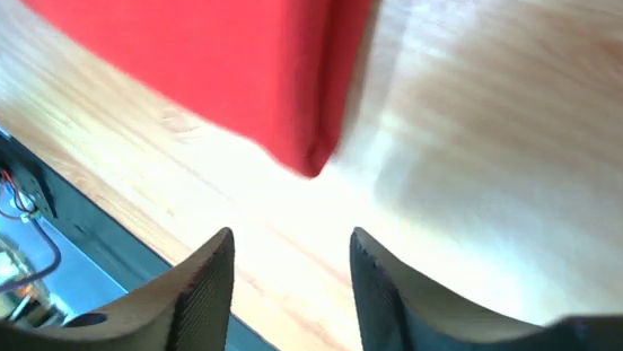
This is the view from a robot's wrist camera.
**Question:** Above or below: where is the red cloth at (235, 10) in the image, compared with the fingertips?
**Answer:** above

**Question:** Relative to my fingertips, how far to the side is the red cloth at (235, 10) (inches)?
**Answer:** left: 0.7

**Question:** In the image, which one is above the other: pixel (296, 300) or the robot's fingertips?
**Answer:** the robot's fingertips

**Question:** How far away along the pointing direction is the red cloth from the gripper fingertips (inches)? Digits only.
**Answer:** 1.6

